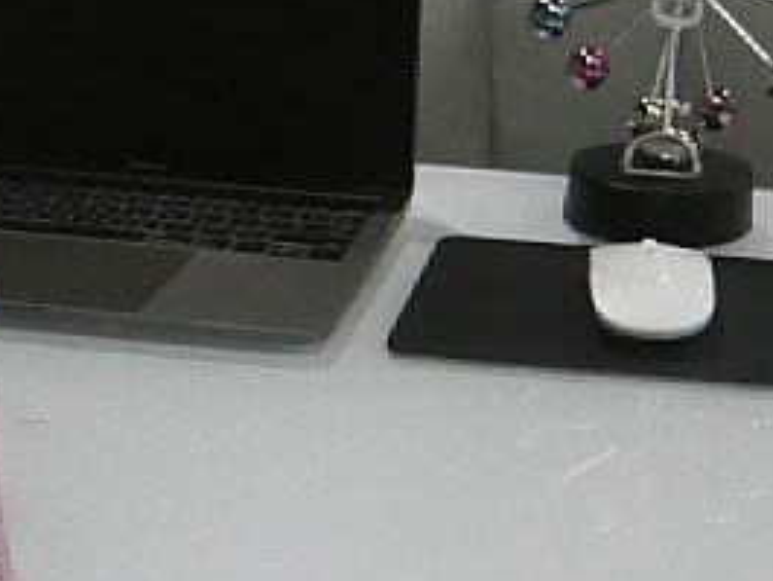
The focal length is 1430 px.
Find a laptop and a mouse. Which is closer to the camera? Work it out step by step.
Laptop: pixel (156, 18), depth ≈ 79.1 cm
Mouse: pixel (649, 287), depth ≈ 65.9 cm
Comparison: 65.9 < 79.1
Answer: mouse
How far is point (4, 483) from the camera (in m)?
0.516
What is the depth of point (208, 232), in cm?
73.4
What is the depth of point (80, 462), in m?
0.532
